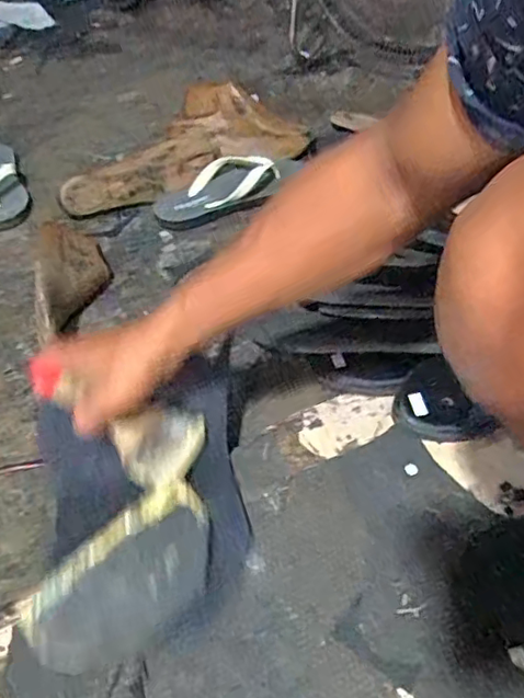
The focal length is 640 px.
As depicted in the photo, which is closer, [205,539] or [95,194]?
[205,539]

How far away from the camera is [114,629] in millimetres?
509

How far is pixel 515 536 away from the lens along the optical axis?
0.557 m

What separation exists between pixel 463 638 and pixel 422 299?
33.2cm

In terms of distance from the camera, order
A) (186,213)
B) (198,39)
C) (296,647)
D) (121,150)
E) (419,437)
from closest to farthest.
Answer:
1. (296,647)
2. (419,437)
3. (186,213)
4. (121,150)
5. (198,39)

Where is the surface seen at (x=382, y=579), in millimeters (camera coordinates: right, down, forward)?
(101, 193, 537)

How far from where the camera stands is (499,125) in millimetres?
280

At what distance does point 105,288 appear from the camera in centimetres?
82.5

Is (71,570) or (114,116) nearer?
(71,570)

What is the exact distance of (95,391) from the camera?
530mm

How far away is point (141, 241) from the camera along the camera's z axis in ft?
2.987

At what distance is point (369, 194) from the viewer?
16.09 inches

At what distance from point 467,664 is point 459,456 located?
19.6cm

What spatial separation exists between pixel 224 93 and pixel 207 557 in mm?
815

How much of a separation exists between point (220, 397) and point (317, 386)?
0.128 meters

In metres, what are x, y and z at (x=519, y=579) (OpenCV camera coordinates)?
(0.215, 0.192, 0.533)

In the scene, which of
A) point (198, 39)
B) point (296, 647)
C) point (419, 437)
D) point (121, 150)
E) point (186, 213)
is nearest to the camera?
point (296, 647)

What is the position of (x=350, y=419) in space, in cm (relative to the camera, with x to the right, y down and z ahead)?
(9.0, 7.2, 65.3)

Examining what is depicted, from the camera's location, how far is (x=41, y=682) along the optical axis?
48.8 cm

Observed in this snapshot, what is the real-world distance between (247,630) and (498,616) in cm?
20.2

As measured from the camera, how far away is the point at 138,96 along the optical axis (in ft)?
3.987

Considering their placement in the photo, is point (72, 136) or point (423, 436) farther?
point (72, 136)

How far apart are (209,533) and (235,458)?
0.075 metres
